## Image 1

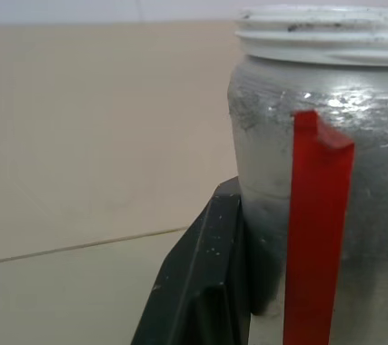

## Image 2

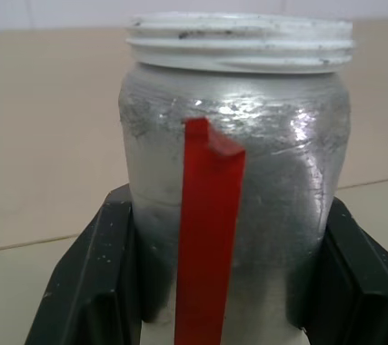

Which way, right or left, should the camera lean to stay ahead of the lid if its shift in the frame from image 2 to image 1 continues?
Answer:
right
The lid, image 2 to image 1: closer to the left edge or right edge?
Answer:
right edge
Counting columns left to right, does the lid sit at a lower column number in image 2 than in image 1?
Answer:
yes
